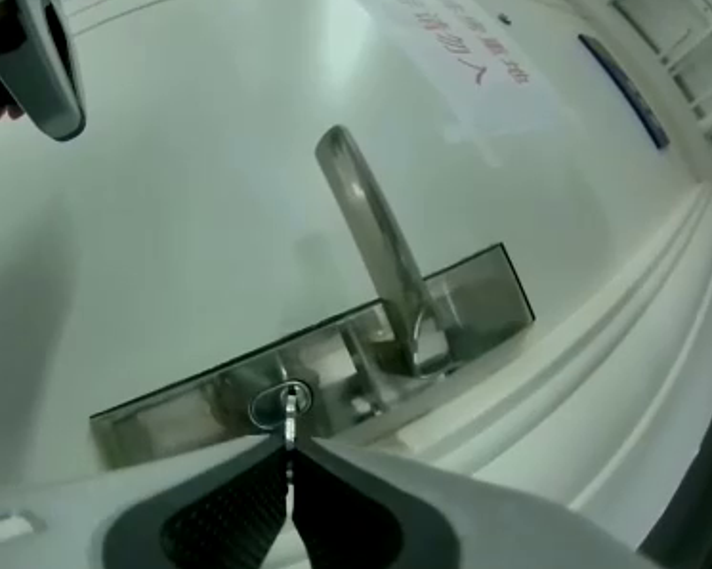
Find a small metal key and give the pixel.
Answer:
[291,415]

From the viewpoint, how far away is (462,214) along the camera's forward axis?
234 millimetres

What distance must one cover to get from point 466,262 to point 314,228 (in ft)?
0.39

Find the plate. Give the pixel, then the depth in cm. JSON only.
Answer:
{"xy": [155, 407], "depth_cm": 14.3}

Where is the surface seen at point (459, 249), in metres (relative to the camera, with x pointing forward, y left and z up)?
(0.225, -0.080, 0.027)

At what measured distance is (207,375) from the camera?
15.7 centimetres

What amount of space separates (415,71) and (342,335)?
273mm

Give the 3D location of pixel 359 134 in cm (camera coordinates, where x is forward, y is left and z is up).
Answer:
(22.6, -0.7, 12.4)

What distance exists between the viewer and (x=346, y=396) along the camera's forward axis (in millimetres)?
172

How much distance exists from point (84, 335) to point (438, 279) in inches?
9.97

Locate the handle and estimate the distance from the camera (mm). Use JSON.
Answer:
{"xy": [371, 233], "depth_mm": 135}

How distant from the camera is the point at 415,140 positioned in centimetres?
23.9

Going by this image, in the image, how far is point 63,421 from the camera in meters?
0.12

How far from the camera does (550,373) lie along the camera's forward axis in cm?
19.1

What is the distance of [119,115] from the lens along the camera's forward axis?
17.6 cm

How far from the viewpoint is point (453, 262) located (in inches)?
8.71

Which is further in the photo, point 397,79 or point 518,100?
point 518,100

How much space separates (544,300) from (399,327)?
177 mm

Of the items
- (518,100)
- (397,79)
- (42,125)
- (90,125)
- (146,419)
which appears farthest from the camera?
(518,100)

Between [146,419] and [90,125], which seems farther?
[90,125]
